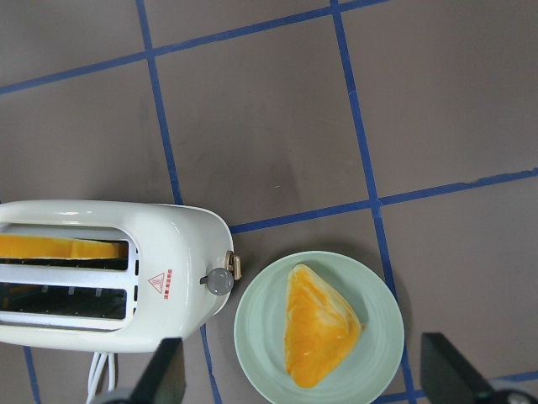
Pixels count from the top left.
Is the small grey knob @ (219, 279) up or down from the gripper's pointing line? It's down in the gripper's frame.
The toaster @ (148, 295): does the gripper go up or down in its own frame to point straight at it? It's down.
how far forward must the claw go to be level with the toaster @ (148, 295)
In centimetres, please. 16.6 cm forward.
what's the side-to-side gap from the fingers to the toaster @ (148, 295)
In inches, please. Looks like 4.6 in to the left.
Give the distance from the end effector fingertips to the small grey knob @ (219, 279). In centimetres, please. It's 19.7 cm.
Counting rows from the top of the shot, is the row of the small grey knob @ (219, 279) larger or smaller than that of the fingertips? The row number is smaller for the small grey knob @ (219, 279).
